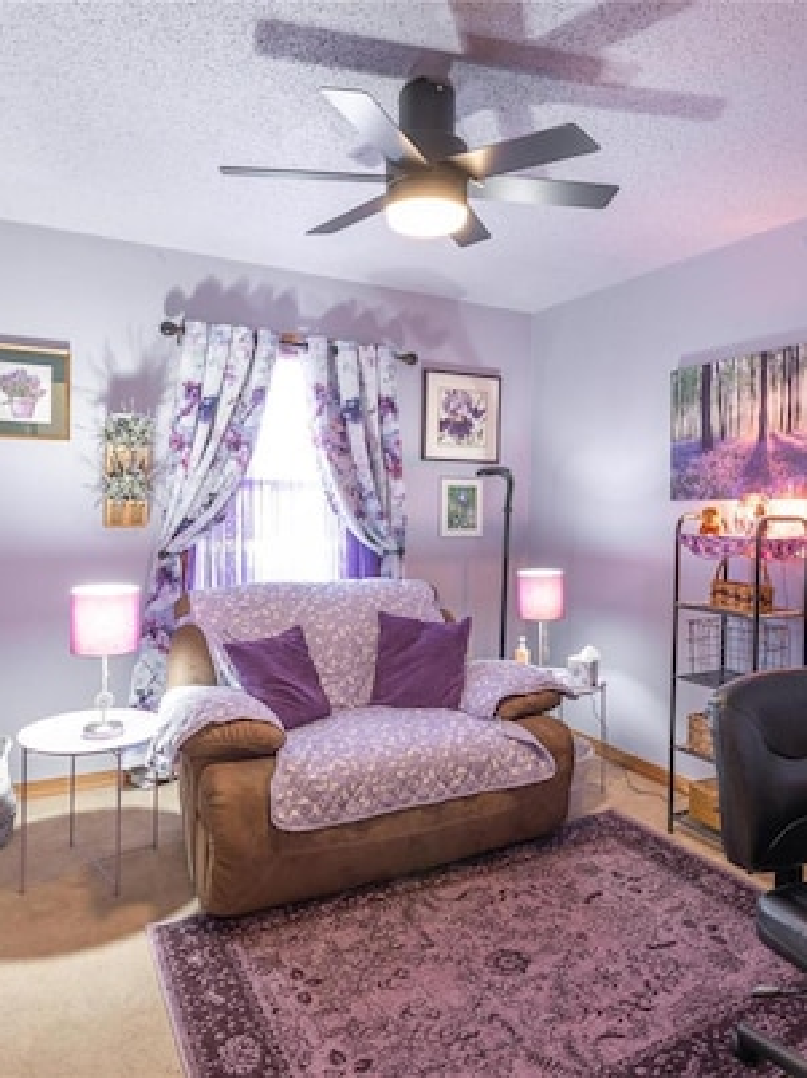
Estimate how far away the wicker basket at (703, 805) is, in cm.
325.4
